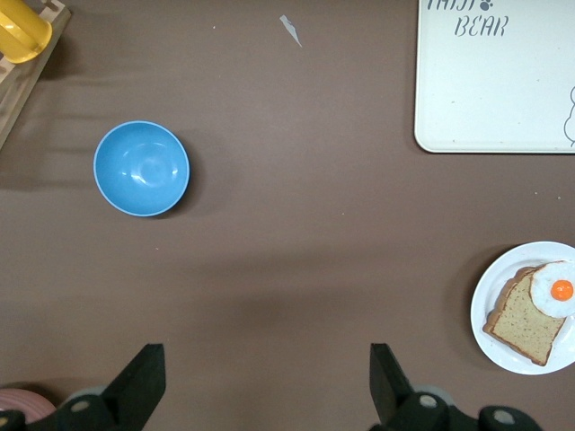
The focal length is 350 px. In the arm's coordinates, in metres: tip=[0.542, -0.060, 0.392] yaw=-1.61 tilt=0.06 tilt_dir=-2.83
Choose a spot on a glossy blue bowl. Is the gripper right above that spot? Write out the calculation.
Glossy blue bowl: at (140, 161)
Spot straight below the gripper: (279, 223)
Offset right in the image ≈ -0.208 m
Offset up in the image ≈ 0.102 m
Image right, in the arm's axes = (cos(yaw), sin(yaw)) = (cos(-1.61), sin(-1.61)) = (-0.039, -0.999)
Image up, in the arm's axes = (-sin(yaw), cos(yaw)) = (0.999, -0.039)
Move = offset right × image right + offset up × image up = -0.208 × (-0.039, -0.999) + 0.102 × (0.999, -0.039) = (0.110, 0.204) m
Target = tip + move = (0.542, -0.060) + (0.110, 0.204) = (0.652, 0.144) m
Length of the move = √(0.110² + 0.204²) = 0.232 m
Lined up (within 0.02 m)? 0.232 ≥ 0.02, so no
